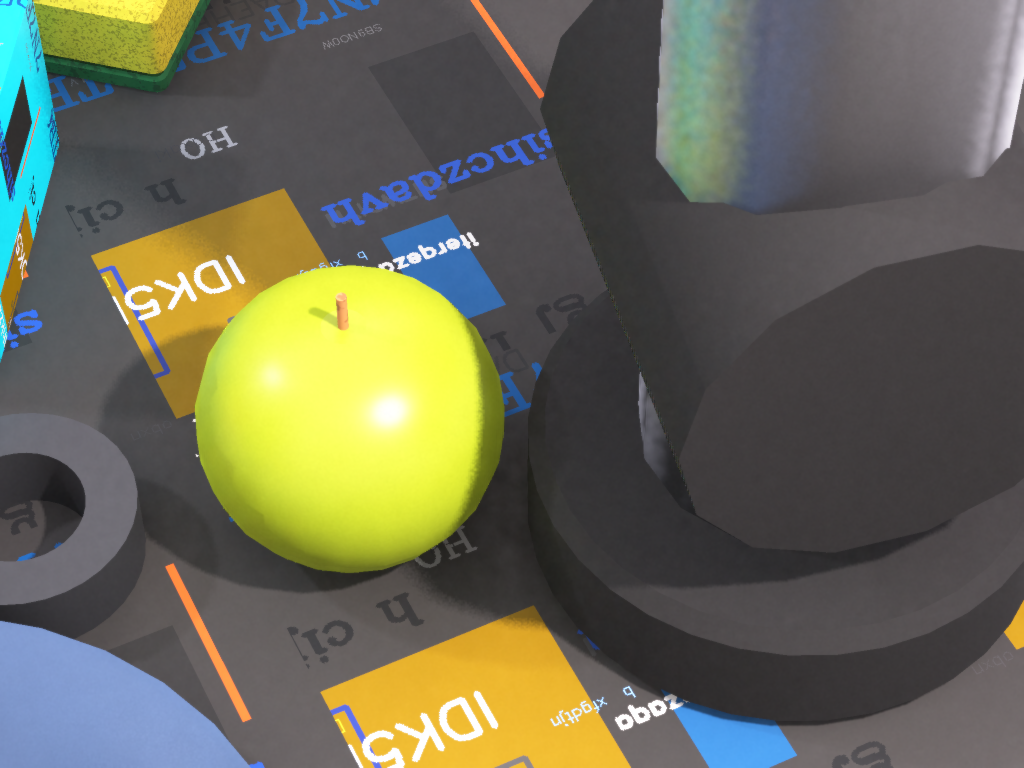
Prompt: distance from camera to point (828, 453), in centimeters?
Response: 55.9 centimetres

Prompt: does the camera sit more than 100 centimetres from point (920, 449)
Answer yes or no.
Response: no

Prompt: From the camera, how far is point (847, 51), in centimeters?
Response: 49.5 centimetres

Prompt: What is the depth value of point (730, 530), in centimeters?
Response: 57.1 centimetres

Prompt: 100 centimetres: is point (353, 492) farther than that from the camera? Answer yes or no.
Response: no

